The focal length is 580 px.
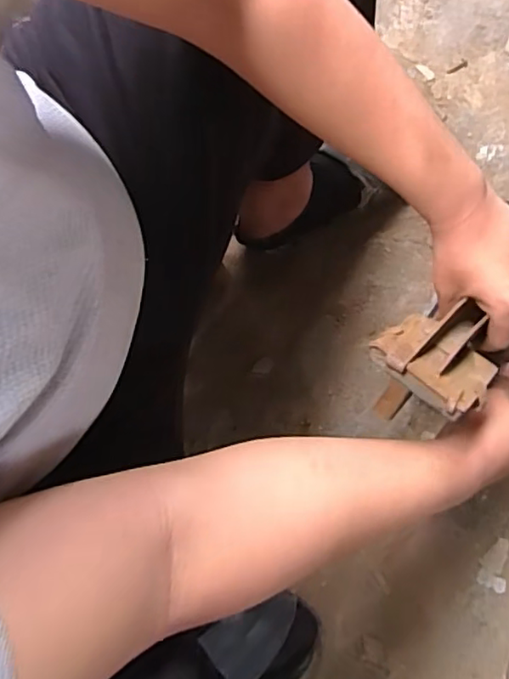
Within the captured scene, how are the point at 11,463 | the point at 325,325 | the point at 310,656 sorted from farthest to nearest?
the point at 325,325, the point at 310,656, the point at 11,463

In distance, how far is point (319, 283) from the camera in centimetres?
82.5

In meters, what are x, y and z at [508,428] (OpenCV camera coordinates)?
(0.225, 0.074, 0.492)

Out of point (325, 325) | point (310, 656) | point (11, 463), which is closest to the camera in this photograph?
point (11, 463)

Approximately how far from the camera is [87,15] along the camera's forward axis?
1.415 feet

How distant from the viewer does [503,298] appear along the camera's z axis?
44.5cm

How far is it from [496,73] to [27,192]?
81.0cm

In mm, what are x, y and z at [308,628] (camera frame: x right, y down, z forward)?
(72, 320, 716)

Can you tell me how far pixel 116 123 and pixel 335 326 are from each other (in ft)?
1.363

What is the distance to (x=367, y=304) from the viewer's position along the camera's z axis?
80.4cm

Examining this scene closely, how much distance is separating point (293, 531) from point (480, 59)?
803 millimetres

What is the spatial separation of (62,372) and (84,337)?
0.024m

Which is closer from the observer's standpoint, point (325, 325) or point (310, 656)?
point (310, 656)

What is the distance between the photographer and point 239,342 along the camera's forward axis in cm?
82.9

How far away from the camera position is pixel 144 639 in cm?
35.8

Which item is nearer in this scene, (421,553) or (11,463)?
(11,463)

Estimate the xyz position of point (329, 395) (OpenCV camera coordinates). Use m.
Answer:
(0.107, 0.066, 0.781)

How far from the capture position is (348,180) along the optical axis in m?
0.754

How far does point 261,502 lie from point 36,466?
0.140m

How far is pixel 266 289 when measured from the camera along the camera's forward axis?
2.744ft

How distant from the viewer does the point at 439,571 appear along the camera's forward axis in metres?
0.751

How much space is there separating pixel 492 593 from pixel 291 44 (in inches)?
26.90
